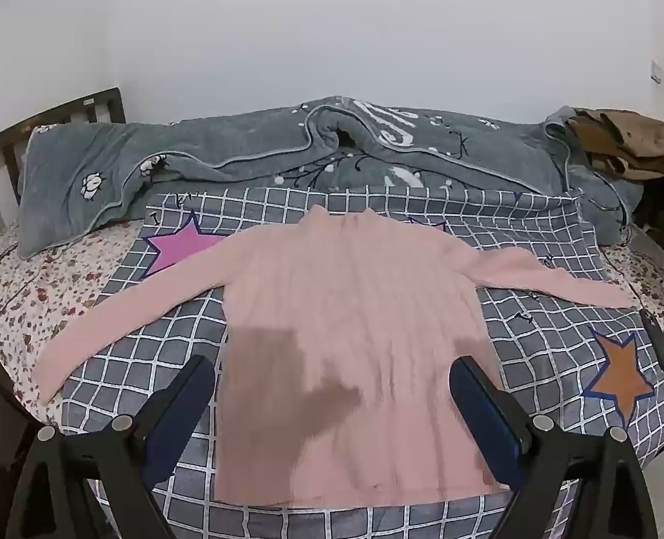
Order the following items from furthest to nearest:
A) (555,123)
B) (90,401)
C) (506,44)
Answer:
(506,44) → (555,123) → (90,401)

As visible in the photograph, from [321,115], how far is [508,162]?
458mm

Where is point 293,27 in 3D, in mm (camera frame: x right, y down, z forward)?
(-124, -779, 752)

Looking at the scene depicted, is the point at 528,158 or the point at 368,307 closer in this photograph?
the point at 368,307

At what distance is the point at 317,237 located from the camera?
1.770 ft

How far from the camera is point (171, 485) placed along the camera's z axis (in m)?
0.23

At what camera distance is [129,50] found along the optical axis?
742 mm

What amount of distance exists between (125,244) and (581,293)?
35.54 inches

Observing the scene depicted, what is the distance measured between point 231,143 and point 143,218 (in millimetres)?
273

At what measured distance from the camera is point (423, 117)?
743 millimetres

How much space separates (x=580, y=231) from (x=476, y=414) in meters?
0.75

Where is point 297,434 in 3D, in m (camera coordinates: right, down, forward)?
(-0.034, 0.165, 0.274)

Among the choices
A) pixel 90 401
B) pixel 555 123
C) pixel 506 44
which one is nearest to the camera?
pixel 90 401

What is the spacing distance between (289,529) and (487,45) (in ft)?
4.12

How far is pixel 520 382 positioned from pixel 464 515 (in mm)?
171

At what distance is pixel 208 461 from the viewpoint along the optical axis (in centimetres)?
25.5

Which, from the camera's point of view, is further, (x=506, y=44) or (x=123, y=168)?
(x=506, y=44)

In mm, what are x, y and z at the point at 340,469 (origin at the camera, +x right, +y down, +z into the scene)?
(8, 193, 252)

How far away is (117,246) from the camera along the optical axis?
0.53 m

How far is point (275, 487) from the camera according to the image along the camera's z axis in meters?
0.24

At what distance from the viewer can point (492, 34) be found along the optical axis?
0.69 meters

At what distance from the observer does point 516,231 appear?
604 mm

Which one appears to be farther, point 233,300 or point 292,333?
point 233,300
